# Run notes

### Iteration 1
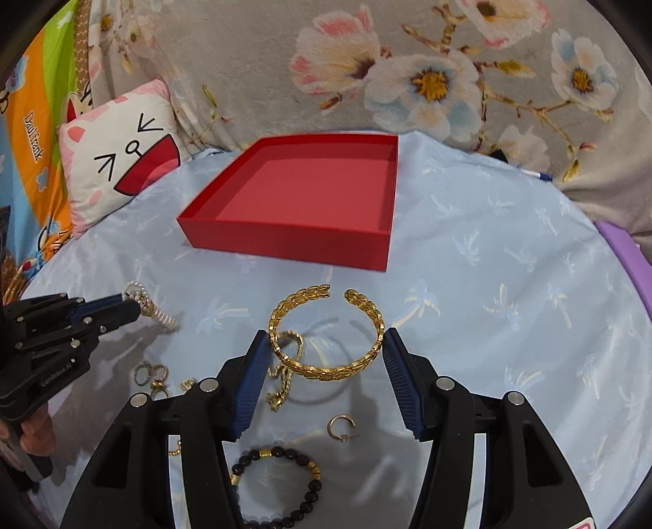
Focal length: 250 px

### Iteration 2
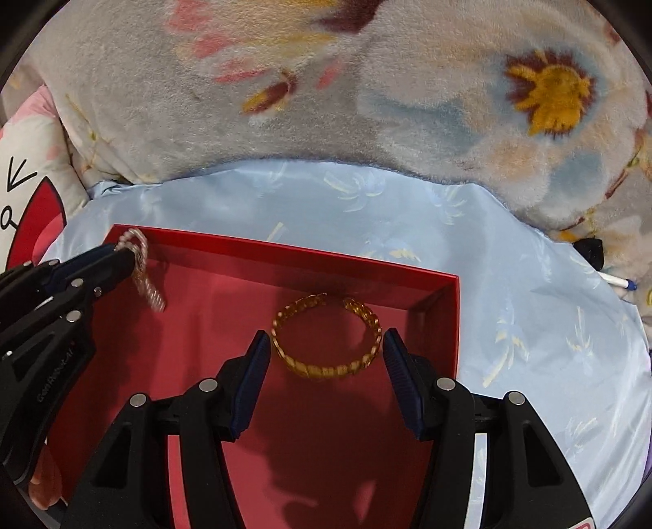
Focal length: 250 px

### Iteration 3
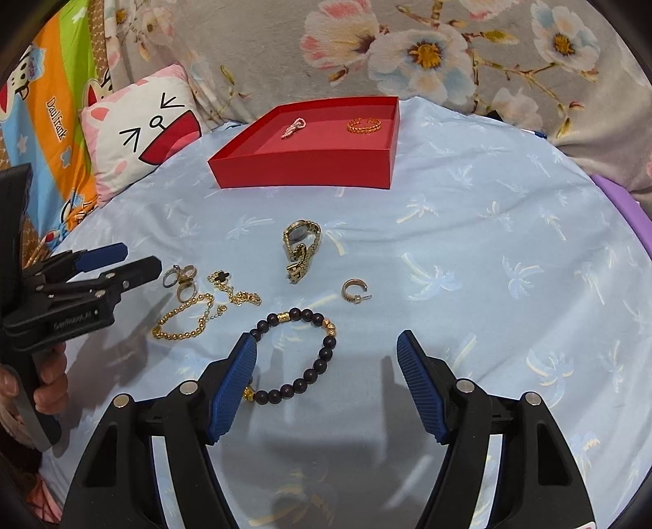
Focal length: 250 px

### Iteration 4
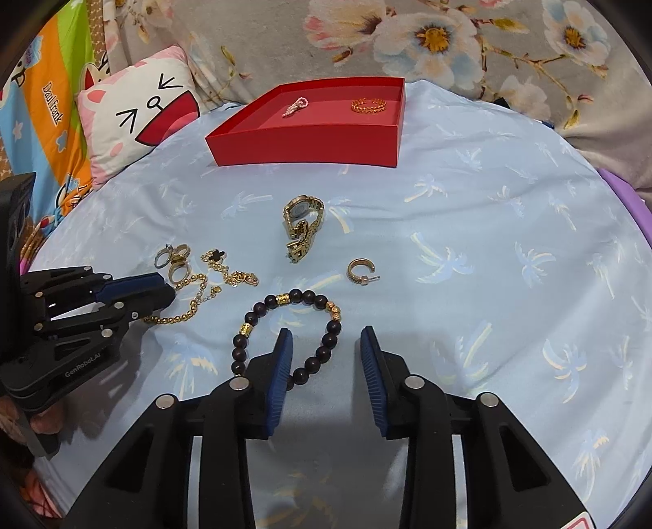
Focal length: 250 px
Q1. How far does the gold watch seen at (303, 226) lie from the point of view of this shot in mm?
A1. 181

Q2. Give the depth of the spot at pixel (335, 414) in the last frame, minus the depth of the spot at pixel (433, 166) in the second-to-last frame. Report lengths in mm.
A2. -181

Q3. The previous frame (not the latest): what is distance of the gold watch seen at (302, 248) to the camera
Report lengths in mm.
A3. 198

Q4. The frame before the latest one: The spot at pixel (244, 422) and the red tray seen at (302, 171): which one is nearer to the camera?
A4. spot at pixel (244, 422)

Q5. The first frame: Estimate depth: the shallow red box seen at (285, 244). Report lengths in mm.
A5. 240

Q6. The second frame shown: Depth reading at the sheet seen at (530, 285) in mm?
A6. 147

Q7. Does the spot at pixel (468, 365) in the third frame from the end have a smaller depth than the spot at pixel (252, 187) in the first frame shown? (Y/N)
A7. Y

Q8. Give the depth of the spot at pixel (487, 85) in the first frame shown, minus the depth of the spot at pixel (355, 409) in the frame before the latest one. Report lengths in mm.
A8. 153

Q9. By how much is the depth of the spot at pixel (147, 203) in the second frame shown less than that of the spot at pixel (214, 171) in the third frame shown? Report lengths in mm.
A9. 69

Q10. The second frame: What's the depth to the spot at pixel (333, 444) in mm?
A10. 116

